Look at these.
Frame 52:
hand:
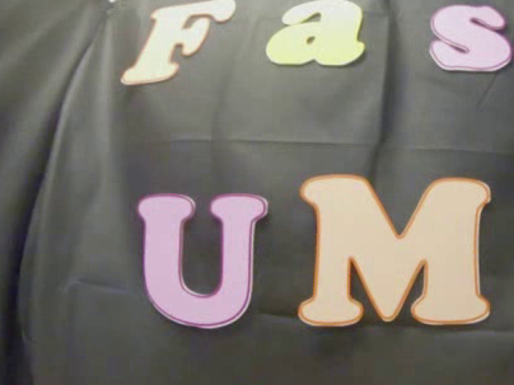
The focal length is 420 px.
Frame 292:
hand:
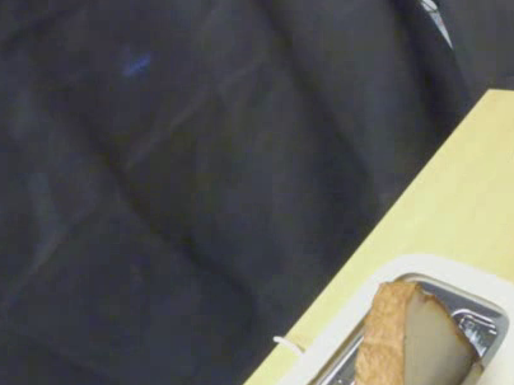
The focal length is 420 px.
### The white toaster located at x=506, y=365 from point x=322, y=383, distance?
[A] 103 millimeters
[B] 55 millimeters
[A] 103 millimeters

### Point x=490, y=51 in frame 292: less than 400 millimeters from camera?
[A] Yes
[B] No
[B] No

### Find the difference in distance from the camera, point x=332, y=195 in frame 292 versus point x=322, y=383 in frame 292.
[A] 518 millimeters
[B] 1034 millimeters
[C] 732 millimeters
[A] 518 millimeters

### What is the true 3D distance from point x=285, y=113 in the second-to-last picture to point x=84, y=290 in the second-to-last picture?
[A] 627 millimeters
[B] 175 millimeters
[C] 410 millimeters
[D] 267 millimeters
[A] 627 millimeters

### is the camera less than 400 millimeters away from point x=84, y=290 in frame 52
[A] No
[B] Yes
[A] No

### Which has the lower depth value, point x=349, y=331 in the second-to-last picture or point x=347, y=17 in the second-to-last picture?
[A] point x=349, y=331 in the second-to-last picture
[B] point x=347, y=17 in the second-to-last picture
[A] point x=349, y=331 in the second-to-last picture

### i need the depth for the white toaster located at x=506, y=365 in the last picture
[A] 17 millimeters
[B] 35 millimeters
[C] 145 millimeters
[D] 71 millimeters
[C] 145 millimeters

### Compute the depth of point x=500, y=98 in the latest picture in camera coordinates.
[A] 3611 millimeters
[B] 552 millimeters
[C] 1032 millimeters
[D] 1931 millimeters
[B] 552 millimeters

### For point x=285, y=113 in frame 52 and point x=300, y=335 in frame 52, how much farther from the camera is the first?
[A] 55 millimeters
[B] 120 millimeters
[B] 120 millimeters

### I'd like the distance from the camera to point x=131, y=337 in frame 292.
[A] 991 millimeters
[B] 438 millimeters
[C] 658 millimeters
[C] 658 millimeters

